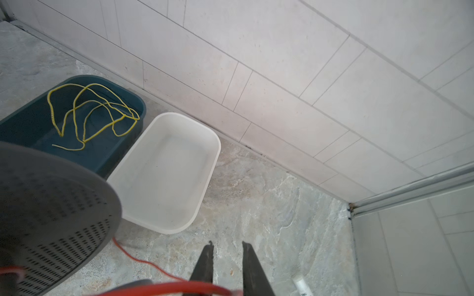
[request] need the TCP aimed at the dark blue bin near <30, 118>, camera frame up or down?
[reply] Up, as the camera sees it.
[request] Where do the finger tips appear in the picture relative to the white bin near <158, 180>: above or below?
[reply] In the picture, the finger tips are below the white bin near <158, 180>.
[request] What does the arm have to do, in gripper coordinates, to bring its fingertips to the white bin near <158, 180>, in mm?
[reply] Go 153 mm left, 121 mm down and 256 mm forward.
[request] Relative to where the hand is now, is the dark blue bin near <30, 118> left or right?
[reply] Looks like left.
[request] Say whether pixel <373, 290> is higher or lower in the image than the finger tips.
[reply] Pixel <373, 290> is lower in the image.
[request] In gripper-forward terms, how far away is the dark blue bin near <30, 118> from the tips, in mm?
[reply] 244 mm forward.
